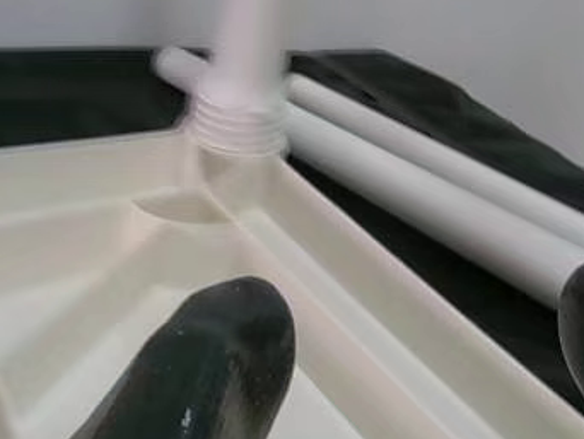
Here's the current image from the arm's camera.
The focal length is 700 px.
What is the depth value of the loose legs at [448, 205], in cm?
I'd say 37.5 centimetres.

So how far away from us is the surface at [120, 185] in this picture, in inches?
Somewhere near 13.0 inches.

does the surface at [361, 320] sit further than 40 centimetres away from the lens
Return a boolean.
false

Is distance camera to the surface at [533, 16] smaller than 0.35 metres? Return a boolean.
false

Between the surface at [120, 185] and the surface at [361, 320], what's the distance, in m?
Roughly 0.126 metres in a straight line.

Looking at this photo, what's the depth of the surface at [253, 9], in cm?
32.9 centimetres or so.

